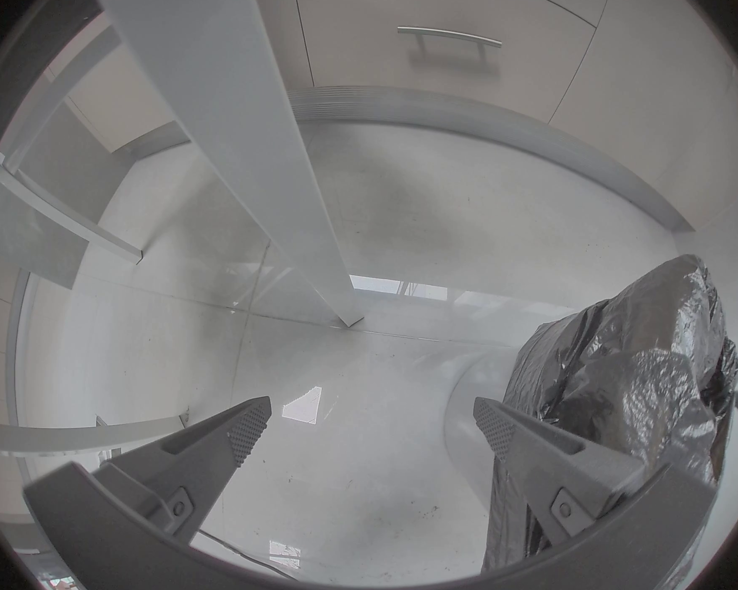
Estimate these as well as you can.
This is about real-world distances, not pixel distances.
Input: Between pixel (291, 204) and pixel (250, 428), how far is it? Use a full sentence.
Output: From pixel (250, 428) to pixel (291, 204) it is 9.2 centimeters.
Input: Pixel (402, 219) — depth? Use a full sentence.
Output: From the lens, pixel (402, 219) is about 33.3 centimeters away.
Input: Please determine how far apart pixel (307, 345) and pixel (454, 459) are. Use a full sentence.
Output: The Euclidean distance from pixel (307, 345) to pixel (454, 459) measures 24.6 centimeters.
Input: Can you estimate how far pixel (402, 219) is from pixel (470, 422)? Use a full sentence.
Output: The distance separating pixel (470, 422) and pixel (402, 219) is roughly 31.1 centimeters.
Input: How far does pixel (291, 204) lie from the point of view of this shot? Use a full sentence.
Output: Looking through the camera, pixel (291, 204) is about 7.4 centimeters away.
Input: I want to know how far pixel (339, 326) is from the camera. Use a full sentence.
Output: The range from the camera to pixel (339, 326) is 28.4 centimeters.
